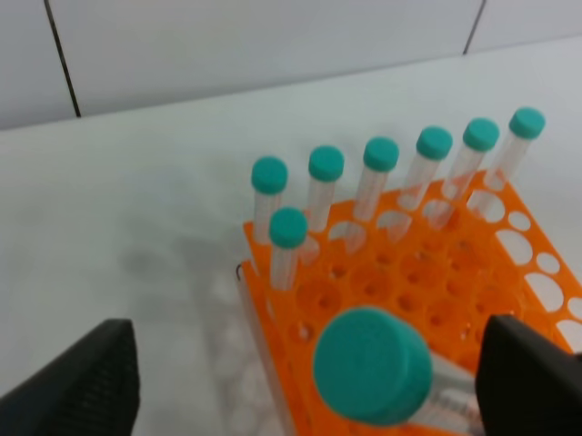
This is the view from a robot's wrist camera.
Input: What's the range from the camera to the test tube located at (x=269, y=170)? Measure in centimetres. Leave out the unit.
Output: 31.4
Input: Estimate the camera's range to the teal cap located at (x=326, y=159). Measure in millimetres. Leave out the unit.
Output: 324
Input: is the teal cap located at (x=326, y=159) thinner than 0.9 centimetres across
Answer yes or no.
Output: no
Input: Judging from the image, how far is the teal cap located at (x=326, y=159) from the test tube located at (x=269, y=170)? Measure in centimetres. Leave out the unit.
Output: 3.5
